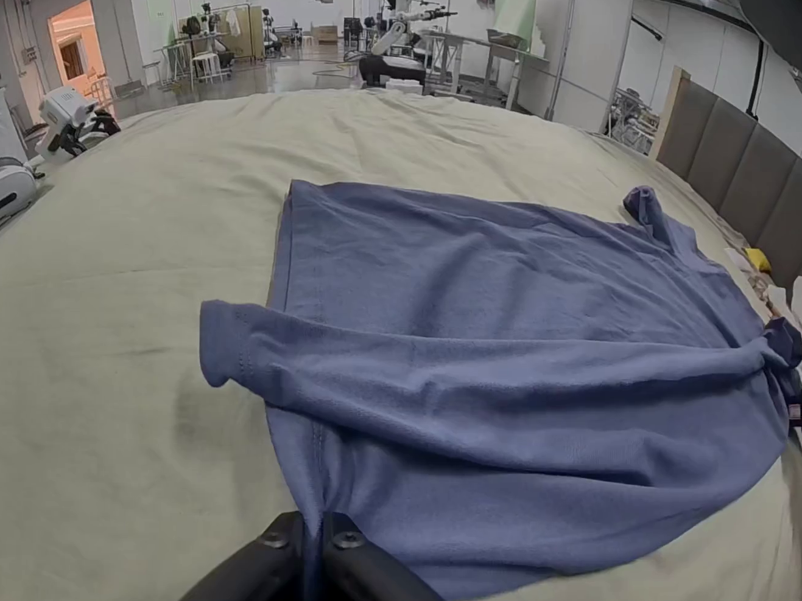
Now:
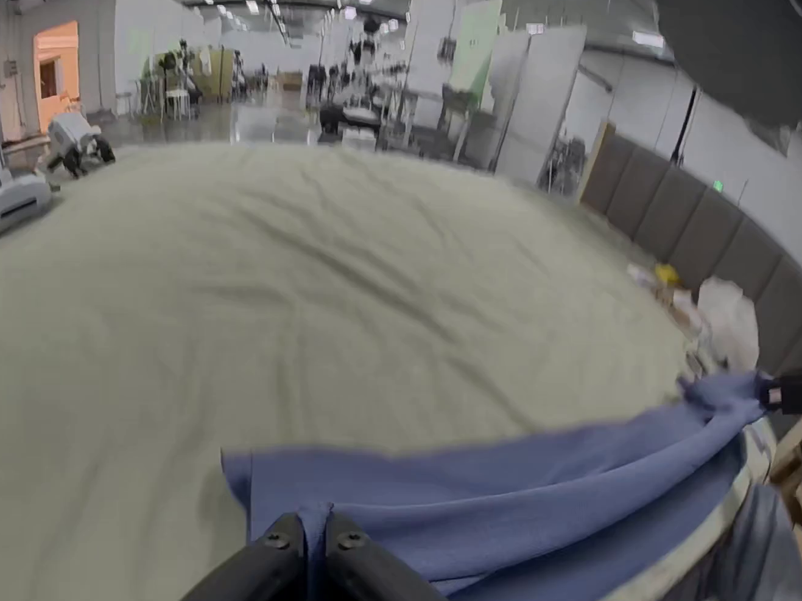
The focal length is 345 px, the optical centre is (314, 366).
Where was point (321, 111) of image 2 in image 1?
[360, 62]
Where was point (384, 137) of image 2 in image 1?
[430, 86]
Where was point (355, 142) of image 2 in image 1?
[400, 89]
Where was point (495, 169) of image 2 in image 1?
[552, 120]
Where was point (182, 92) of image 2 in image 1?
[211, 54]
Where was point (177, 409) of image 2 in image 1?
[113, 543]
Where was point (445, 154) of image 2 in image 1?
[497, 103]
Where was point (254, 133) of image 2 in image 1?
[291, 89]
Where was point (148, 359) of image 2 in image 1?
[84, 448]
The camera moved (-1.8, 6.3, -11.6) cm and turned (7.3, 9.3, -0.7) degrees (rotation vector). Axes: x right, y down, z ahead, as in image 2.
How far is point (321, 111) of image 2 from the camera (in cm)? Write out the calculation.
Same point in image 1: (360, 62)
Lens distortion: too large to triangulate
Estimated depth ≈ 319.8 cm
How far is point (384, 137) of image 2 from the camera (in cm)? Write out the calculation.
Same point in image 1: (430, 86)
Lens distortion: too large to triangulate
Estimated depth ≈ 341.6 cm
